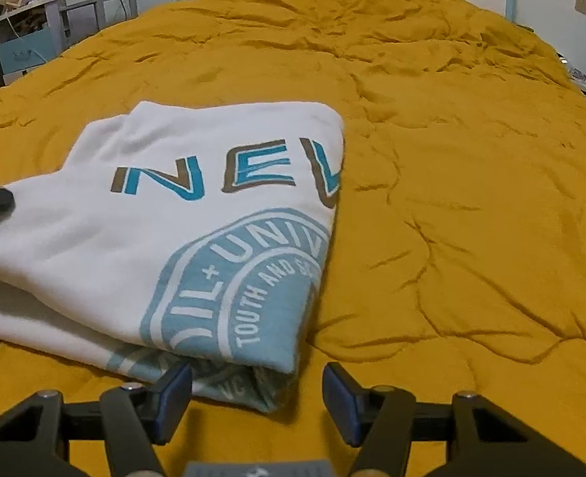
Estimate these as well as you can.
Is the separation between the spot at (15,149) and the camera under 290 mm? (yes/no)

No.

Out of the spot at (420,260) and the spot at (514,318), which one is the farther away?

spot at (420,260)

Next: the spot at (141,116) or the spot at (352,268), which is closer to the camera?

spot at (352,268)

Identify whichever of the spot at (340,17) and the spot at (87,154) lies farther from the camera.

spot at (340,17)

